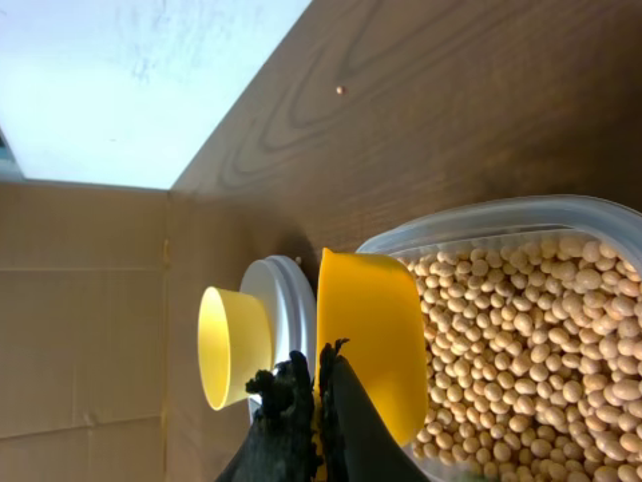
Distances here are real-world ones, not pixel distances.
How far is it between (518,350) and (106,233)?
1128mm

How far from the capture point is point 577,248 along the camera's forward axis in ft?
0.501

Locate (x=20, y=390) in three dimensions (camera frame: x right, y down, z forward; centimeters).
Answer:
(-70.3, 34.9, 97.8)

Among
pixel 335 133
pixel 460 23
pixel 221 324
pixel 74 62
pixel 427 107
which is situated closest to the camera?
pixel 460 23

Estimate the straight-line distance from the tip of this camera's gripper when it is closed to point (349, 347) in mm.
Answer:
26

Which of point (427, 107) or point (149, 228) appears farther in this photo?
point (149, 228)

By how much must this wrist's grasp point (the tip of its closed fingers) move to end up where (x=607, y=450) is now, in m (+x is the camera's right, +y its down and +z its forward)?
(0.097, 0.033, 0.048)

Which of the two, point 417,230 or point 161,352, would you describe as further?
point 161,352

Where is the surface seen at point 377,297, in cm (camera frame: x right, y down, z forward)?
(1.6, 1.6, 12.7)

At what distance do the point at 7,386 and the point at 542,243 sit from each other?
3.901ft

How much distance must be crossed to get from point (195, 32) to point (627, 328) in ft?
1.669

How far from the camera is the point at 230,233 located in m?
0.666

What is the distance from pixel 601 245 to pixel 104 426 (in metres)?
1.196

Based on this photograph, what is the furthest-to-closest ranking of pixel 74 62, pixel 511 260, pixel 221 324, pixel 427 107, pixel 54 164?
1. pixel 54 164
2. pixel 74 62
3. pixel 221 324
4. pixel 427 107
5. pixel 511 260

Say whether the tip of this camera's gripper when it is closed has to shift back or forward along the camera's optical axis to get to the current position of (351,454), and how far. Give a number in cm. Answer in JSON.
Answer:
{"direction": "back", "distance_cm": 3.5}

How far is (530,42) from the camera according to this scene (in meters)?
0.227

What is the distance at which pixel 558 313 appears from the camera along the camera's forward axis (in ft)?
0.537

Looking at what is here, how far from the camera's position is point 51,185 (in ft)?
3.468

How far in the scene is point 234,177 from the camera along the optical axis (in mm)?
662

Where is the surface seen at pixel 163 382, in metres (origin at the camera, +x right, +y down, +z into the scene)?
(-0.415, 0.372, 1.127)

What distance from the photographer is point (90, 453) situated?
103.1 cm

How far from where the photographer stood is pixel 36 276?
101.9cm

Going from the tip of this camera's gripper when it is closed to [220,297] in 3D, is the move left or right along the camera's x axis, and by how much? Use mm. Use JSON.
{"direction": "left", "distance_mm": 91}

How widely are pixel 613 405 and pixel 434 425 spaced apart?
0.075 metres

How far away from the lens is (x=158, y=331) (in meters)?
1.136

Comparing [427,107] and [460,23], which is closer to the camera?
[460,23]

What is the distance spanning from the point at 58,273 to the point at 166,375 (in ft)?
1.224
